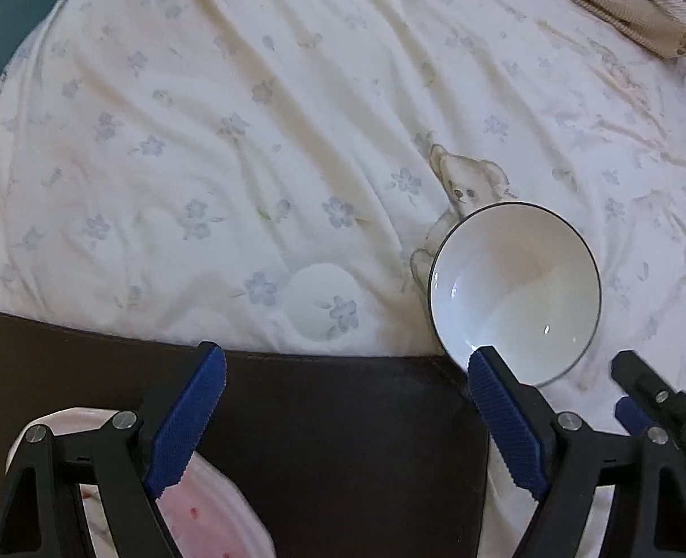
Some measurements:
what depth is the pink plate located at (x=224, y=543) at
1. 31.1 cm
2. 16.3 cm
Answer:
2
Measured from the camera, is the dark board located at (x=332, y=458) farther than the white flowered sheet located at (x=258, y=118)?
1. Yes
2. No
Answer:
2
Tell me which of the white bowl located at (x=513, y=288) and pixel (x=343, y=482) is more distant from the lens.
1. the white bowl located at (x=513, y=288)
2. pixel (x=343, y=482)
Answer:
1
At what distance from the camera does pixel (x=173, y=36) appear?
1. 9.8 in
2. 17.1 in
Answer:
1
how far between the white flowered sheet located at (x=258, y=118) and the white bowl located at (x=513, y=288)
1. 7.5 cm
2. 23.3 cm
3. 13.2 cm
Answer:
2
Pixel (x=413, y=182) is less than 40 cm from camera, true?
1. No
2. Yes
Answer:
2
